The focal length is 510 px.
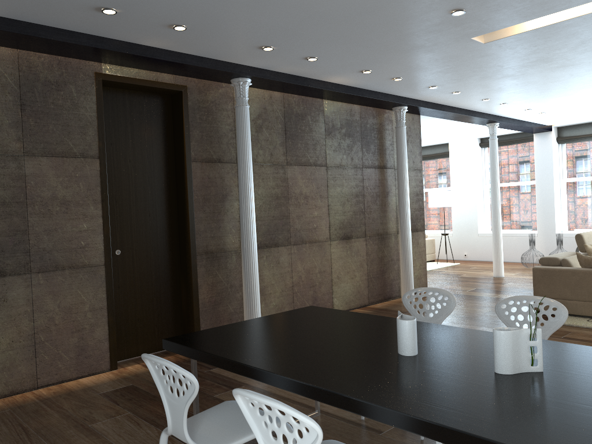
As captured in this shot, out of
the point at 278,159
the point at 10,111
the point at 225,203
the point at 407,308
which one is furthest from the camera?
the point at 278,159

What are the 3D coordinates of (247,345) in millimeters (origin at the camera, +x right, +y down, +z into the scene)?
(-254, 648, 2692)

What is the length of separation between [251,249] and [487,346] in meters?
3.47

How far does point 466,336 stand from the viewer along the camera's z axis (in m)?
2.67

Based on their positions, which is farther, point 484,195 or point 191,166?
point 484,195

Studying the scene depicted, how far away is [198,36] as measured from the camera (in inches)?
177

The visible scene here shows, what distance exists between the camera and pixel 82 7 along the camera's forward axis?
12.4 ft

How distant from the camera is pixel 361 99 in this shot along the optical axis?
696 centimetres

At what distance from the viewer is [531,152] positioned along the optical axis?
11803mm

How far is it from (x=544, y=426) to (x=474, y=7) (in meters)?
3.56

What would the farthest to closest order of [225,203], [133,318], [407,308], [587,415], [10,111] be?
[225,203]
[133,318]
[10,111]
[407,308]
[587,415]

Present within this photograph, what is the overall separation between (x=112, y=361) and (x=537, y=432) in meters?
4.19

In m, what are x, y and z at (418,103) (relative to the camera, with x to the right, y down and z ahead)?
(1.83, -1.77, 7.64)

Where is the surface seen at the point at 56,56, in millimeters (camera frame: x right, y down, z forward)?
(-2126, -1464, 4548)

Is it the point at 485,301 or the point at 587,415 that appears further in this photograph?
the point at 485,301

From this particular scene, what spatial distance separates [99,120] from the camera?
480cm

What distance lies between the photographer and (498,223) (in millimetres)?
9624

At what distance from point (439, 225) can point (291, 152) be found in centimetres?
819

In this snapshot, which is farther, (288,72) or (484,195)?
(484,195)

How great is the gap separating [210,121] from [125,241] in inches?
62.7

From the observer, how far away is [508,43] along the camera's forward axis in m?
5.13

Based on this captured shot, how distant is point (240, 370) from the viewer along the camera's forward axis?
238 centimetres

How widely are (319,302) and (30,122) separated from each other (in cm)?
399
